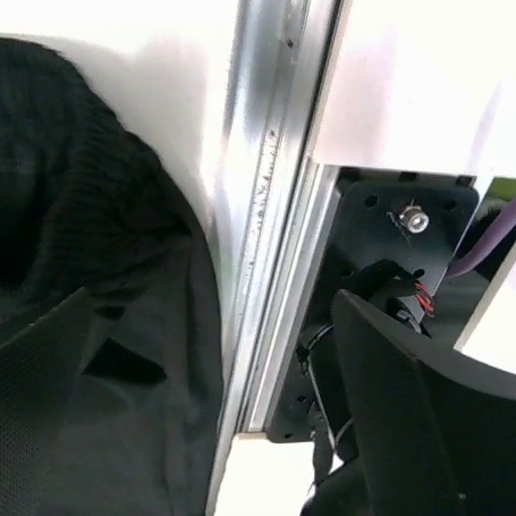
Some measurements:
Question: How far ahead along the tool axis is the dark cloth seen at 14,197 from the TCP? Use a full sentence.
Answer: Along where the gripper points, the separation between its tips and the dark cloth seen at 14,197 is 5 centimeters.

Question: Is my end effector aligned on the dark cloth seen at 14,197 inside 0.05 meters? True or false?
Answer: false

